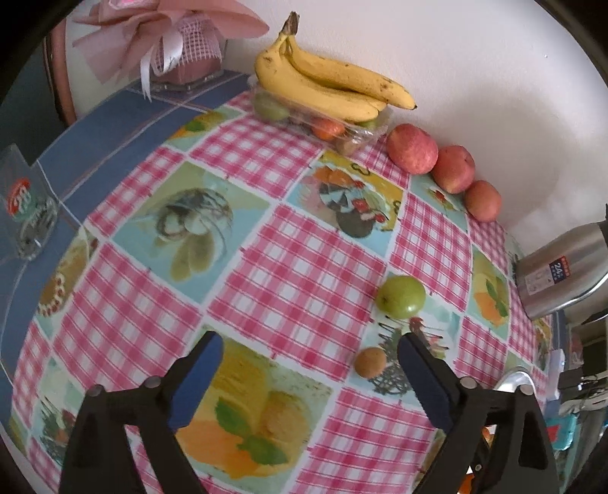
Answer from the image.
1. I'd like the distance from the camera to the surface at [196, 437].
12.7 cm
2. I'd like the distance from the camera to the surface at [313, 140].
27.0 cm
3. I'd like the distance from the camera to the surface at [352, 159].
28.3 cm
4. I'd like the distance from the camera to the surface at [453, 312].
23.2 cm
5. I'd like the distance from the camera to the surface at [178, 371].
6.3 cm
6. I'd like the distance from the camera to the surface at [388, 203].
26.2 cm
